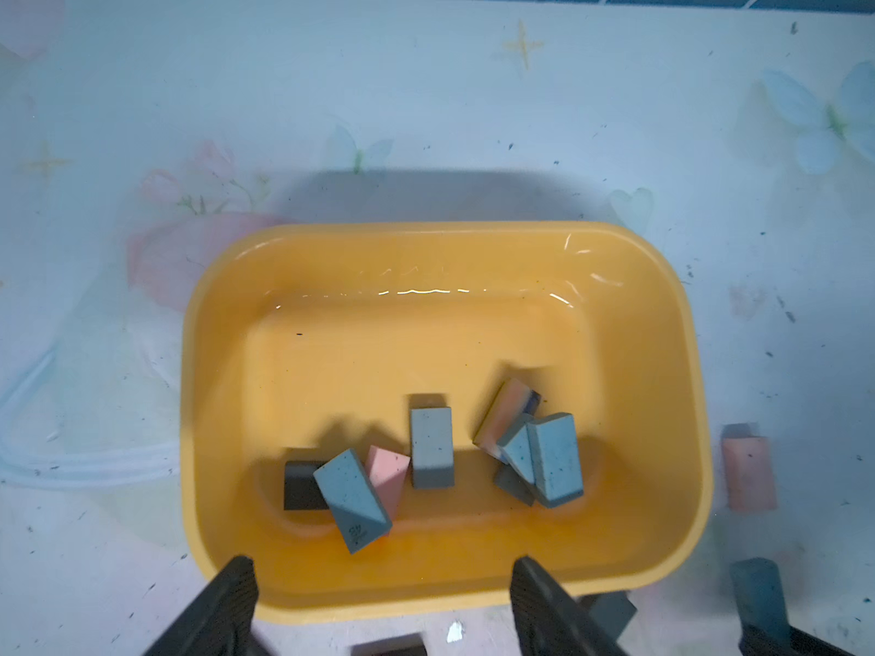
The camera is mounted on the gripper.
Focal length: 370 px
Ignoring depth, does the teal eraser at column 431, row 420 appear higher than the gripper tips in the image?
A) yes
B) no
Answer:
A
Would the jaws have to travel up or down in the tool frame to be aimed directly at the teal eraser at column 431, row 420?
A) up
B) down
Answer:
B
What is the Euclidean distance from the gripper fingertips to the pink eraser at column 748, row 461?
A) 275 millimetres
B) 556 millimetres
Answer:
A
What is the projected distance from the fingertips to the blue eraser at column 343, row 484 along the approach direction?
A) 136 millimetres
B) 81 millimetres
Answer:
B
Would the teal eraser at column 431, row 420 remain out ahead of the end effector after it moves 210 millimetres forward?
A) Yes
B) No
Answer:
B
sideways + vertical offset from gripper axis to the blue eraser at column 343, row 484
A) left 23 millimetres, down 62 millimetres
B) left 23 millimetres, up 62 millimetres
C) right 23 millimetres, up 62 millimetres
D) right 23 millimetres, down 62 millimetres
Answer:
A
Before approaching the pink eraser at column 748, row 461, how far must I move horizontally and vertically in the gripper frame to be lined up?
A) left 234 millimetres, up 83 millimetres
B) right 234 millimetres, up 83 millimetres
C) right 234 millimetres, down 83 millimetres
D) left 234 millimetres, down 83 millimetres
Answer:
C
